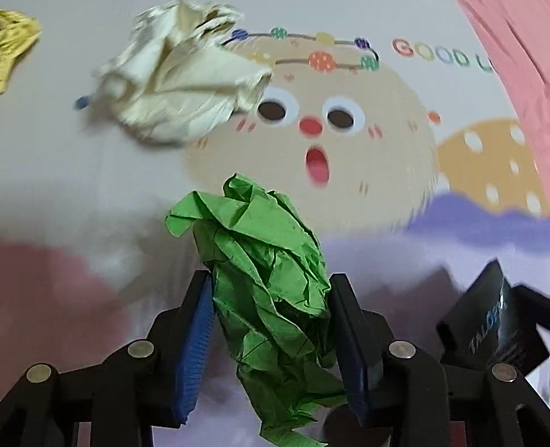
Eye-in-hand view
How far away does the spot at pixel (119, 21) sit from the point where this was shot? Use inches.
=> approximately 8.8 in
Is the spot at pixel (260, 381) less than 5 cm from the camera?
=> no
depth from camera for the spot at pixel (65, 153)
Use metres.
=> approximately 0.184 m
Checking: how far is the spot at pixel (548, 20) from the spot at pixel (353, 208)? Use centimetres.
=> approximately 99.0 cm
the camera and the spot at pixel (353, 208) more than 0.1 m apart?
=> yes
